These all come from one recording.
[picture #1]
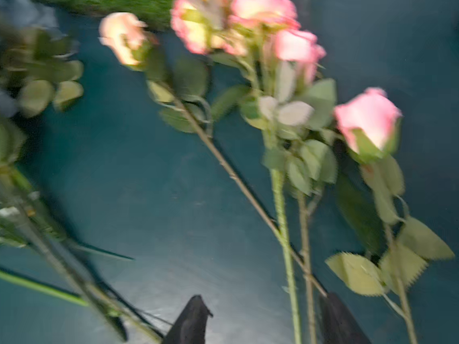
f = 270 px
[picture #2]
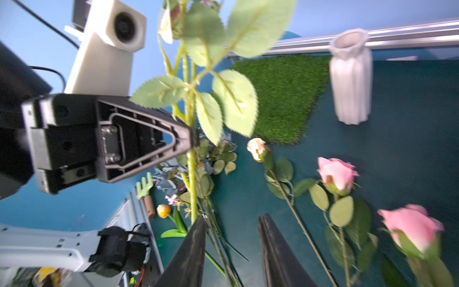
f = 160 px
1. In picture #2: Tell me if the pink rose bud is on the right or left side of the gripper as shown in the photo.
right
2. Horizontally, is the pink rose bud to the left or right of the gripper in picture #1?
right
